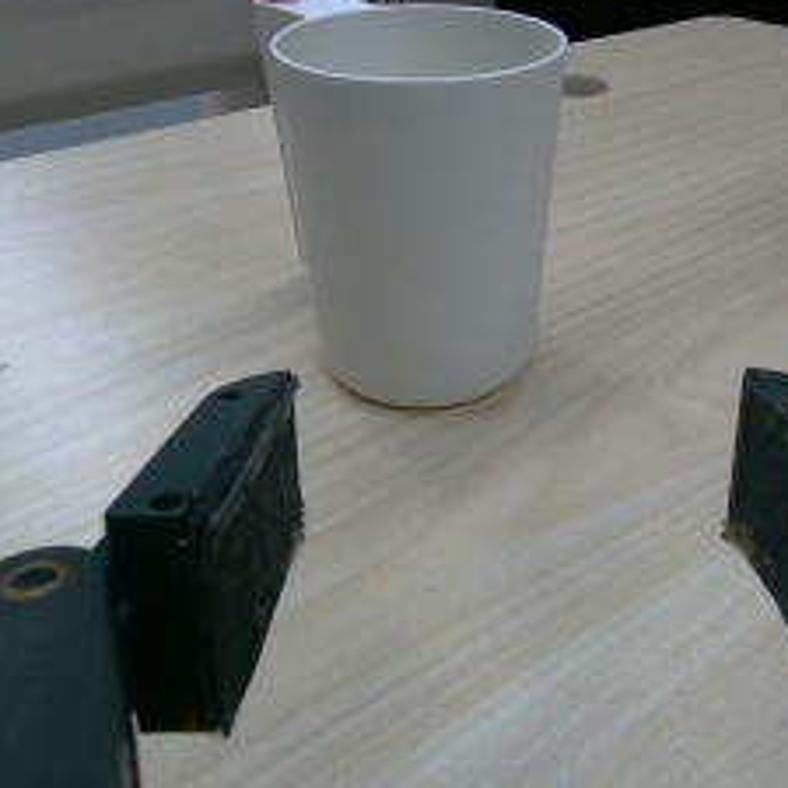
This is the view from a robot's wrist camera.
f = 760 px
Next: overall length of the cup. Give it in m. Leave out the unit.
0.117
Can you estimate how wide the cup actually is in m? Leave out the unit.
0.070
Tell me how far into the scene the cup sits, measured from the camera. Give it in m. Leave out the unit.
0.181
